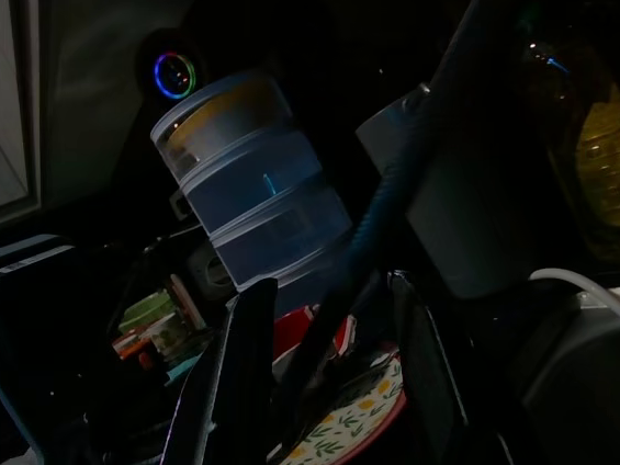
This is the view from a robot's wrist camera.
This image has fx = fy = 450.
Does the point at (34,1) or the point at (418,292) sit farther from the camera? Answer in a sentence.
Answer:
Of the point at (34,1) and the point at (418,292), the more remote from the camera is the point at (34,1).
Estimate depth: the point at (588,324). In centimeters, please. Answer in a sentence.
Answer:
From the look of it, the point at (588,324) is 41 centimetres from the camera.
Estimate how far from the lens the point at (69,16) is. In centimeters, please. Answer in a sentence.
Answer:
Measured from the camera, the point at (69,16) is 56 centimetres away.
